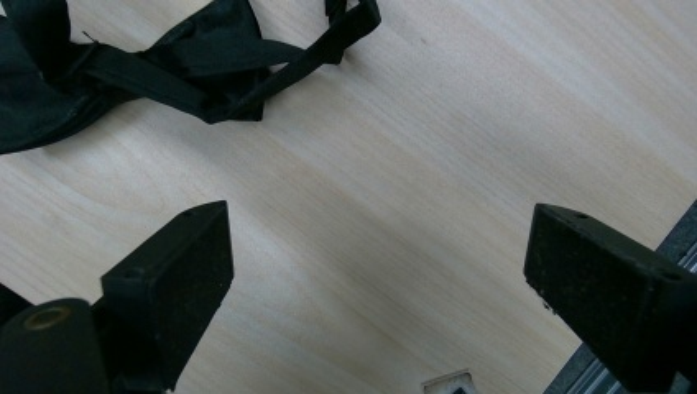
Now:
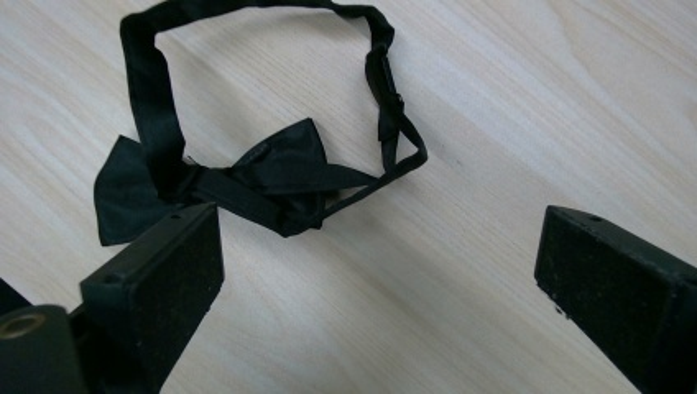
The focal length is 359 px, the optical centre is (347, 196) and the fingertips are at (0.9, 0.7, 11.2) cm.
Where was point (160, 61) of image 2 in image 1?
out of view
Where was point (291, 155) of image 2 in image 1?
[218, 32]
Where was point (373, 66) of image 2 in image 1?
out of view
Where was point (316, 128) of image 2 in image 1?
[249, 2]
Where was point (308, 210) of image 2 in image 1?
[238, 93]
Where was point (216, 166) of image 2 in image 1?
[126, 51]
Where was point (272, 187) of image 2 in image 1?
[194, 69]
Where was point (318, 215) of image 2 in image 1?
[250, 98]
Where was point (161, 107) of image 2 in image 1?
out of view
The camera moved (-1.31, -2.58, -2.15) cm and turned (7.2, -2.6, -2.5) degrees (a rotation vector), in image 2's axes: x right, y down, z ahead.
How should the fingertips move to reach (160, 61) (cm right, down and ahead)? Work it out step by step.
Match in image 1: out of view, so can't triangulate
Estimated depth ≈ 14.4 cm
Right of the camera = (x - centre x) * depth / focal length = (160 - 347) * 14.4 / 359 = -7.5 cm
Down from the camera = (y - centre y) * depth / focal length = (61 - 196) * 14.4 / 359 = -5.4 cm
From the fingertips = (right, down, depth) - fingertips = (-7.5, -5.4, 14.4) - (0.9, 0.7, 11.2) = (-8.4, -6.1, 3.2) cm
Would the fingertips close on that exact spot? no
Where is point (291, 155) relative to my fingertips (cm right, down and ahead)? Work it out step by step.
Match in image 1: (218, 32)
Lens distortion: small
Without the rotation = (218, 32) rotated by (-7.2, 2.6, 2.5) degrees = (248, 81)
Parallax in y = 81 - 155 = -74 px
Pixels from centre = 81 - 196 = -115 px
Depth = (focal length * move down - pixels from centre * move ahead) / parallax = (359 * (-2.58) - (-115) * (-2.15)) / (-74) = (-926.22 - 247.25) / (-74) = -1173.47 / (-74) = 15.9 cm
Right of the camera = (x - centre x) * depth / focal length = (291 - 347) * 15.9 / 359 = -2.5 cm
Down from the camera = (y - centre y) * depth / focal length = (155 - 196) * 15.9 / 359 = -1.8 cm
From the fingertips = (right, down, depth) - fingertips = (-2.5, -1.8, 15.9) - (0.9, 0.7, 11.2) = (-3.4, -2.5, 4.7) cm
Would the fingertips close on that exact spot? no
